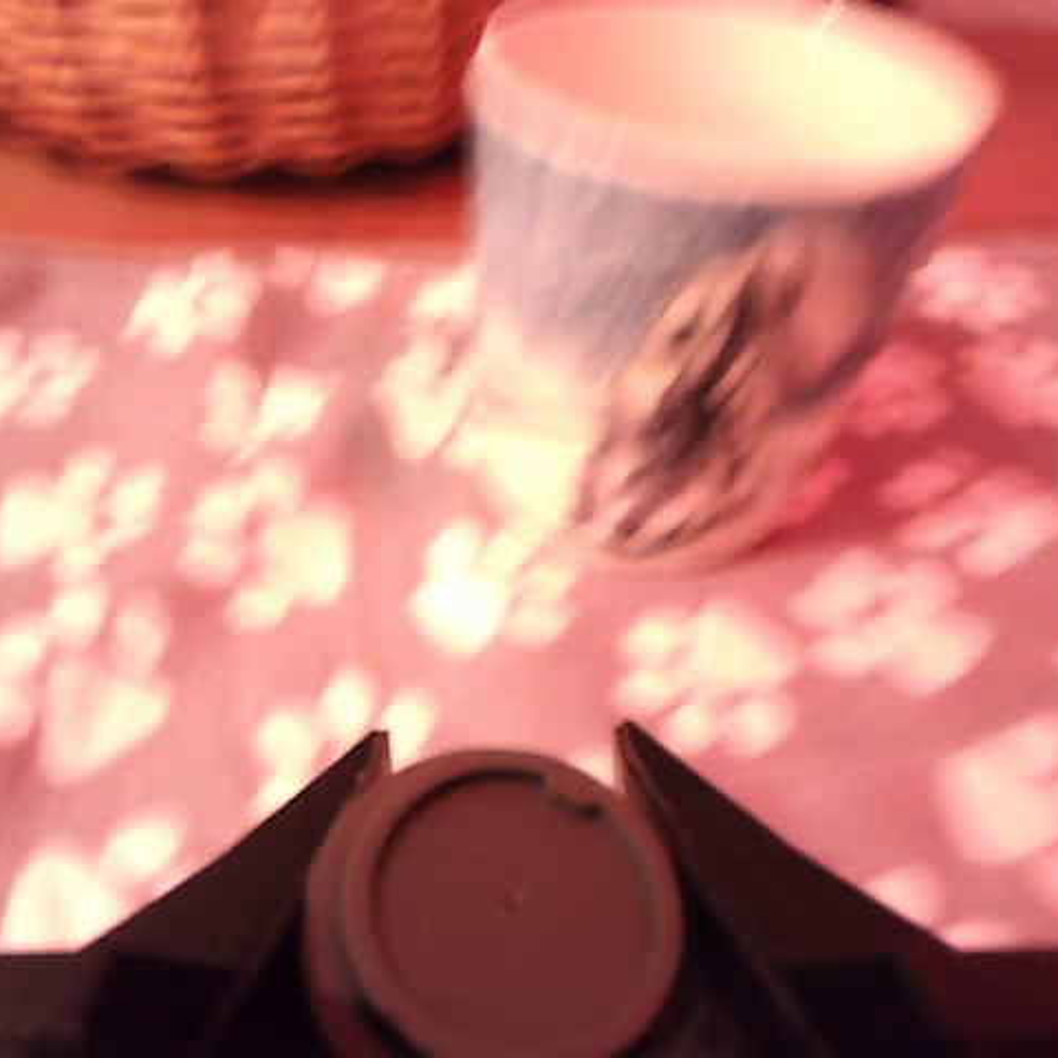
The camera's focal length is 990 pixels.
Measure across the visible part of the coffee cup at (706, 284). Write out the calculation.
Actual size ~ 7.1 cm
Edges: (479, 284), (904, 284)
Size in the image = 904 - 479 = 425 px
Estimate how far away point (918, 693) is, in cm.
18.9
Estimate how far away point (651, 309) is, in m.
0.151
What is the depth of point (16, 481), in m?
0.215
